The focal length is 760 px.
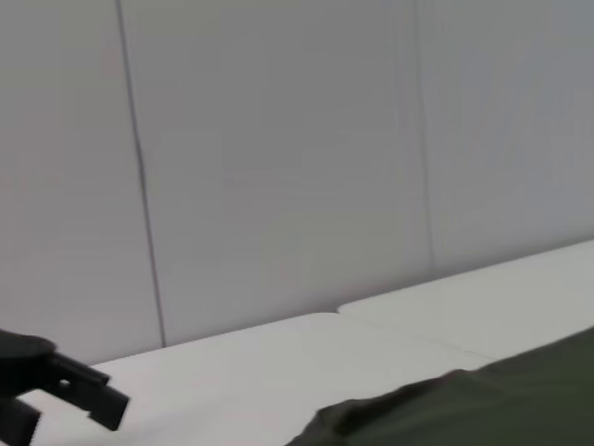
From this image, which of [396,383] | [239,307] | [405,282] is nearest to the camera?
[396,383]

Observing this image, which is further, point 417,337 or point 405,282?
point 405,282

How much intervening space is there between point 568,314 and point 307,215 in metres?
0.32

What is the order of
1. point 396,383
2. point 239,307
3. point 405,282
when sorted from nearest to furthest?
point 396,383 < point 239,307 < point 405,282

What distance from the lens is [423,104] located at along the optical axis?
99.6 centimetres

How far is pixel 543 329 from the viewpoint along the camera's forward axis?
0.74 metres

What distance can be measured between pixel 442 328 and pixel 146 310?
1.050 feet

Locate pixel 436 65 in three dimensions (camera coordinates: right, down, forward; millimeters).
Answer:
(182, -206, 998)

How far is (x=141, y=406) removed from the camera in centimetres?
66.3

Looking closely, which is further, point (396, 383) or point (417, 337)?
point (417, 337)

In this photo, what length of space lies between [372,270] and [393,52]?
0.28 meters

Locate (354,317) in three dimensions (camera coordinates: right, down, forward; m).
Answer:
(0.067, 0.109, 0.876)

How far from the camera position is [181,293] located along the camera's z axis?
2.799ft

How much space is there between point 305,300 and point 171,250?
185 mm

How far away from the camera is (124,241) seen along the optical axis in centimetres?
81.9

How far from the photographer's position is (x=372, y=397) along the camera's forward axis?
62.0 cm

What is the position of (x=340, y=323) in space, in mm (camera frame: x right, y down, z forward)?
(49, 113, 851)

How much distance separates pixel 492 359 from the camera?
67.4cm

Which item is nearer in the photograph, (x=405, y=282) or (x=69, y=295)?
(x=69, y=295)

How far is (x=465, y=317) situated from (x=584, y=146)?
1.495 feet

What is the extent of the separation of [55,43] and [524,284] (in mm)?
601

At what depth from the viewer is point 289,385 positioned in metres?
0.67

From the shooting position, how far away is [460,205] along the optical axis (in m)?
1.04
